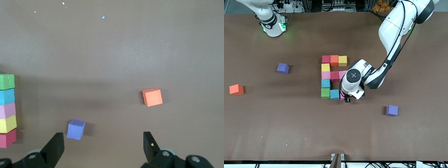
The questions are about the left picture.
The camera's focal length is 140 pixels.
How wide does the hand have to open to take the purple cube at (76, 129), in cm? 6.6 cm.
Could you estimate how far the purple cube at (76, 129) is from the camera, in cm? 56.6 cm.
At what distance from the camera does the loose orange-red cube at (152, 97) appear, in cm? 54.0 cm.
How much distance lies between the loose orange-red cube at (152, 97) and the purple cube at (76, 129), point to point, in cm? 34.2 cm.
